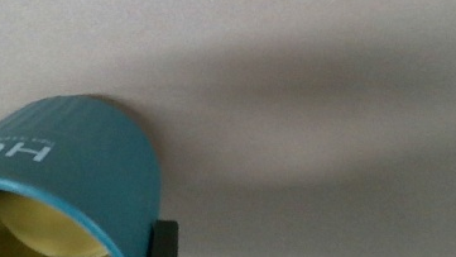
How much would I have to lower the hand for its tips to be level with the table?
5.3 cm
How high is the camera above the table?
20.4 cm
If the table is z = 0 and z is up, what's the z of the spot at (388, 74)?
0.0 cm
